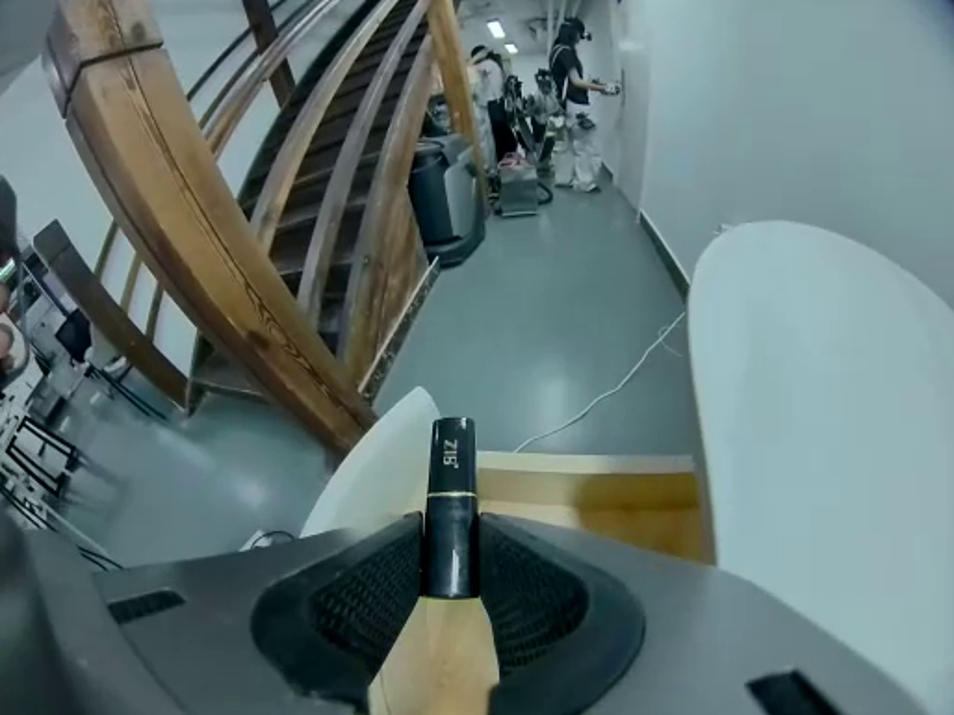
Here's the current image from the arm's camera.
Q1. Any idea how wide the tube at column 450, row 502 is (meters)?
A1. 0.02

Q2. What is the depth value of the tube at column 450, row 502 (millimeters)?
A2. 109

